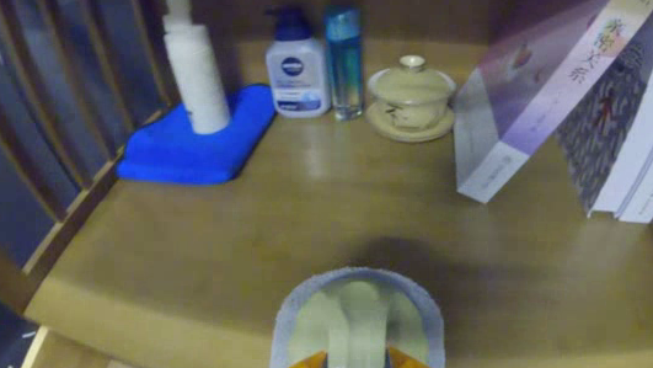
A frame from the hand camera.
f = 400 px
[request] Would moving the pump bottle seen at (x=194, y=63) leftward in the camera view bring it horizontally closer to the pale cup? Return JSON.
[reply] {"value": "no"}
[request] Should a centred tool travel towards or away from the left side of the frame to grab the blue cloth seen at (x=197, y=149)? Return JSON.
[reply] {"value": "towards"}
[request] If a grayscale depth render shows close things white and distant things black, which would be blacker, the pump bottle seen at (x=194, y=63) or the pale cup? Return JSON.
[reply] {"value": "the pump bottle"}
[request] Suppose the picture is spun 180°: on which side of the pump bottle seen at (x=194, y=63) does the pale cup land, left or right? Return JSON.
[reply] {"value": "left"}
